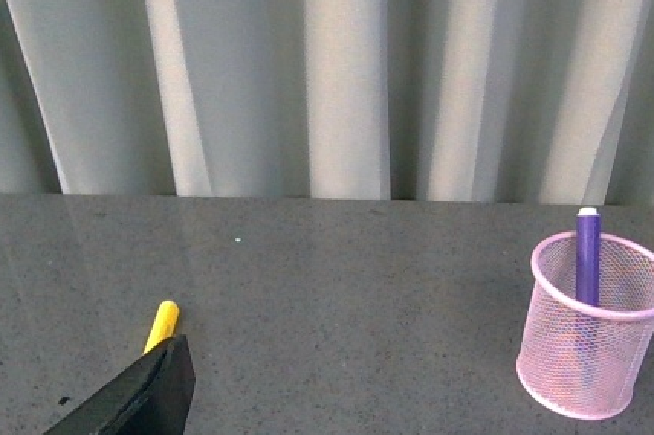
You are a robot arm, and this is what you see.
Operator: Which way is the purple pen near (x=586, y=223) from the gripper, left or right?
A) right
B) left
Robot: A
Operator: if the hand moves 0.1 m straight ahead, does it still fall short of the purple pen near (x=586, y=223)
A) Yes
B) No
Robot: A
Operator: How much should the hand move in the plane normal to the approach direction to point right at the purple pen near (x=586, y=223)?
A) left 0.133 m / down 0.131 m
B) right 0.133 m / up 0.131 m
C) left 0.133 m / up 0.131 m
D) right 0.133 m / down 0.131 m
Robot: D
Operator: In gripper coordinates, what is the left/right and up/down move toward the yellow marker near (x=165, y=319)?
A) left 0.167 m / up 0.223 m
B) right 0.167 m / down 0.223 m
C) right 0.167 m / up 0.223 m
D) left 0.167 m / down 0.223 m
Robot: D
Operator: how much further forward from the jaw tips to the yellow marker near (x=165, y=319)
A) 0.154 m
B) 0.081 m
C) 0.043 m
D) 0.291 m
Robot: D
